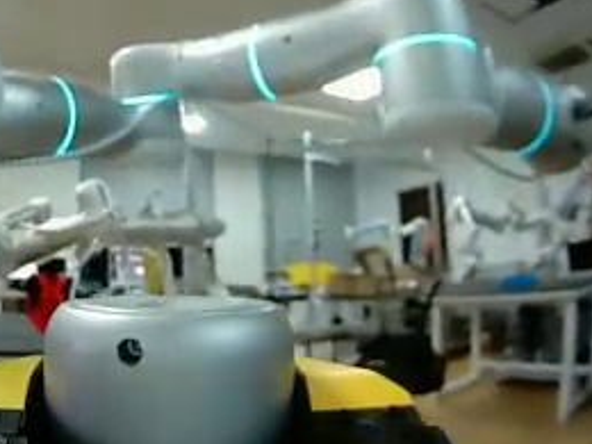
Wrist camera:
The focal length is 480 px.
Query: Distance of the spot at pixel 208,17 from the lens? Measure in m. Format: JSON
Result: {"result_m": 3.008}
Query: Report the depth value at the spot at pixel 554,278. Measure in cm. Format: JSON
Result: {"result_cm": 327.0}
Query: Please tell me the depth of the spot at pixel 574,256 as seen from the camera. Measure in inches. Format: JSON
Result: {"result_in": 145.8}
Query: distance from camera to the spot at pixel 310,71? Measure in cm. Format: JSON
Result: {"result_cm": 56.1}
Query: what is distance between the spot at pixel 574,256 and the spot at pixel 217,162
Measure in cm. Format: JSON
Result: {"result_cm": 386.3}
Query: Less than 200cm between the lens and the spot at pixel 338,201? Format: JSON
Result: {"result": false}
